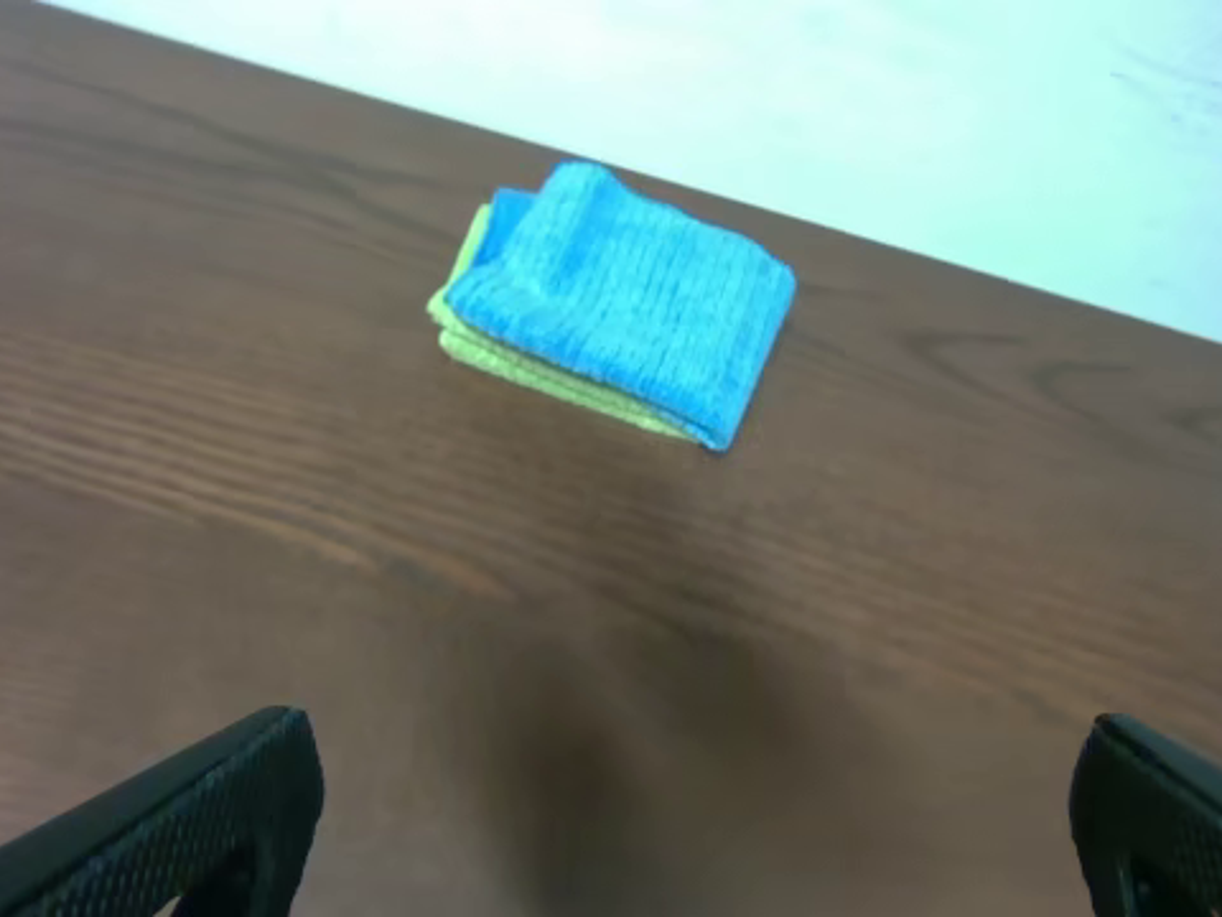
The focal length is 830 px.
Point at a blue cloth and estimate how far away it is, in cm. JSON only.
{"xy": [617, 289], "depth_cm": 42.5}
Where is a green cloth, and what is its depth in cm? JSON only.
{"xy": [482, 352], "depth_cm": 42.7}
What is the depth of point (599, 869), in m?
0.31
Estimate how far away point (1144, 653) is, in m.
0.43
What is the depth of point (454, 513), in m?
0.38
